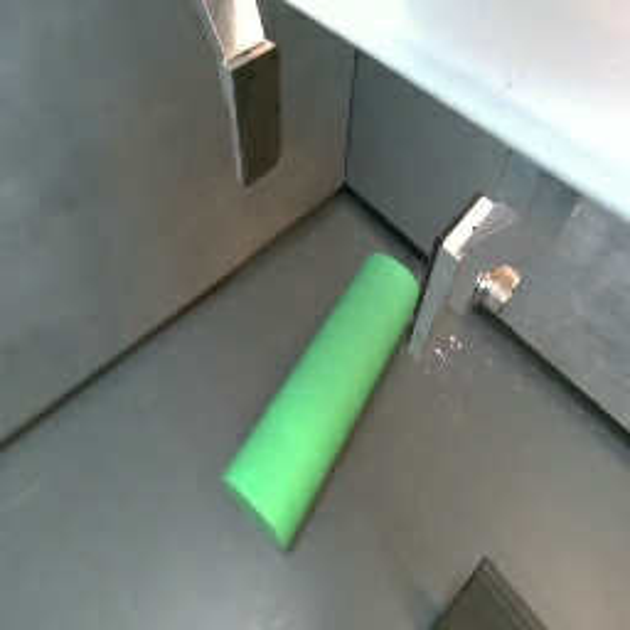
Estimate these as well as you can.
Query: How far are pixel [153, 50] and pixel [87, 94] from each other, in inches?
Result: approx. 1.9in
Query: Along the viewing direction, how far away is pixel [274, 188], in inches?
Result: approx. 11.8in
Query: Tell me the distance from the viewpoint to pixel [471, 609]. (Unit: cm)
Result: approx. 16.6cm
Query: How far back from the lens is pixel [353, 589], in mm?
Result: approx. 192mm
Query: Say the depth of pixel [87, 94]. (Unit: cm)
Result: approx. 23.3cm
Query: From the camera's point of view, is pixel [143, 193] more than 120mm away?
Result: yep
